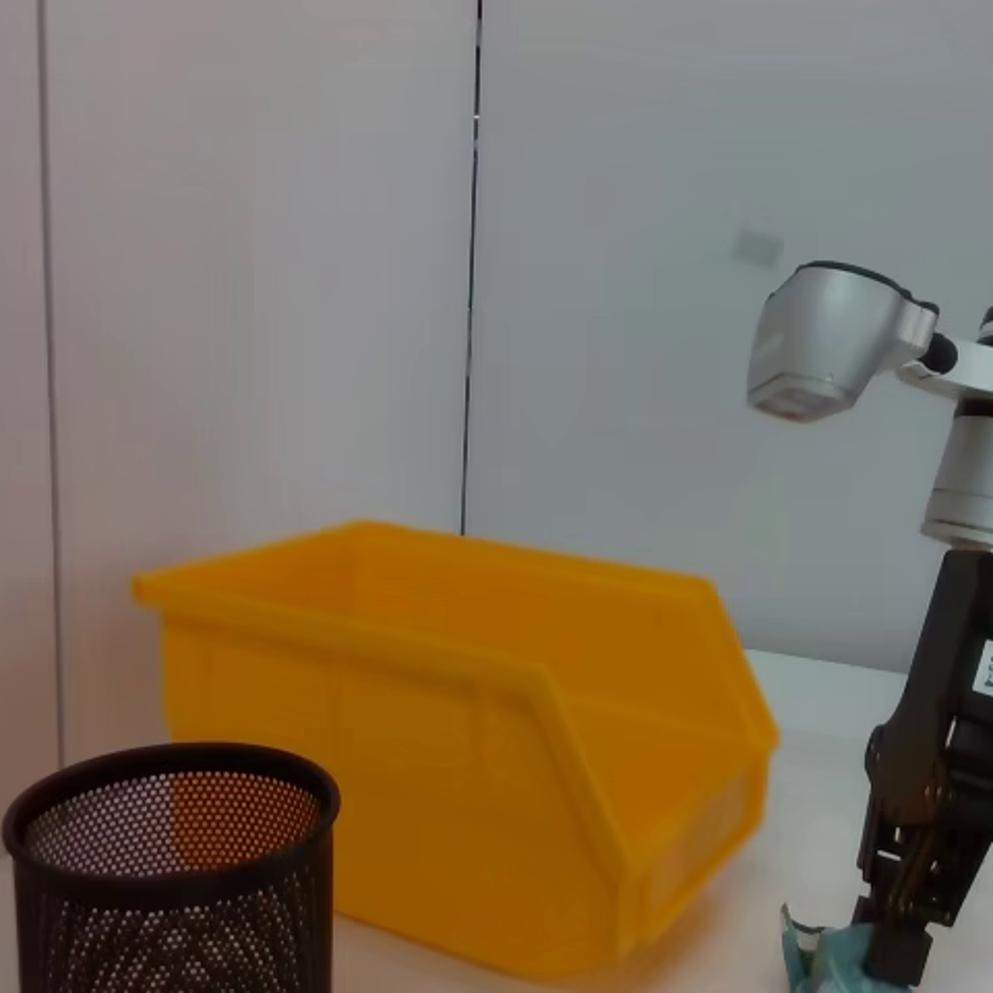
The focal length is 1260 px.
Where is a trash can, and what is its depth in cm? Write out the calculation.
Location: (176, 911)
Edges: (15, 867), (332, 867)
Span in pixels = 332 - 15 = 317 px
Actual span: about 7.4 cm
Distance from the camera = focal length * actual span / span in pixels = 1260 * 7.4 / 317 = 29.4 cm
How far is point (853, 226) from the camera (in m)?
0.79
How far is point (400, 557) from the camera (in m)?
0.58
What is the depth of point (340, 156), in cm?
68.9
